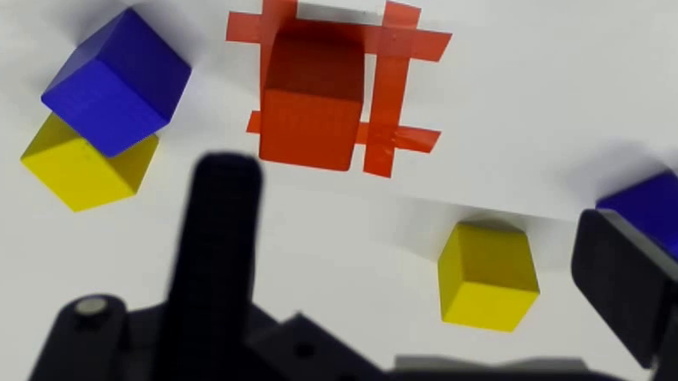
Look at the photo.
Say how far the point at [556, 305] is from the yellow cube at [488, 276]. Measure in centimeters. No need to be exact. Return JSON.
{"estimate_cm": 12}
The yellow cube at [488, 276] or the point at [519, 15], farther from camera? Return JSON.
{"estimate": "yellow cube at [488, 276]"}
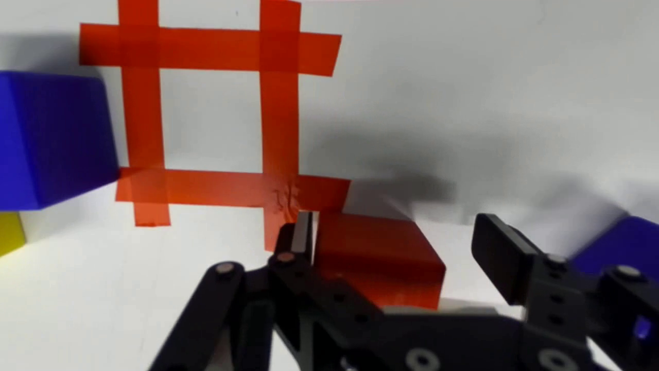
Say how far the point at [438, 289] is from the red tape grid at [280, 123]. Measure in centimeters. No need to be exact. Return JSON.
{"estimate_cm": 10}
The red tape grid at [280, 123] or the red block at [378, 252], farther from camera? Return JSON.
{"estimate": "red tape grid"}
